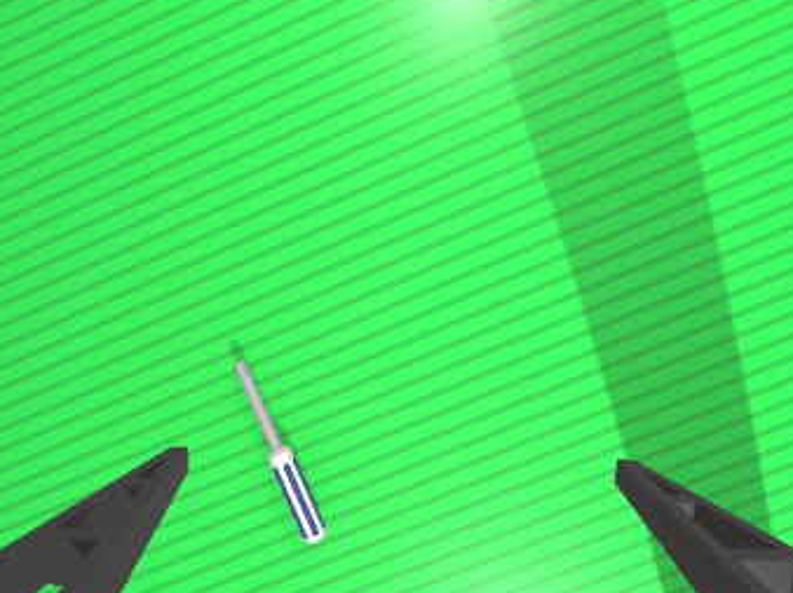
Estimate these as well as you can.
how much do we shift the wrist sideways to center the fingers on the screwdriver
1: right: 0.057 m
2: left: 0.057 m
2
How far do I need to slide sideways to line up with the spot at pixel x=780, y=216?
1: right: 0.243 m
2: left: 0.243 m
1
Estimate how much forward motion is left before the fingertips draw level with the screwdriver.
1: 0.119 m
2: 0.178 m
2
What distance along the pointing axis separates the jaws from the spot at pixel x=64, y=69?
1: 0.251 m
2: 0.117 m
1
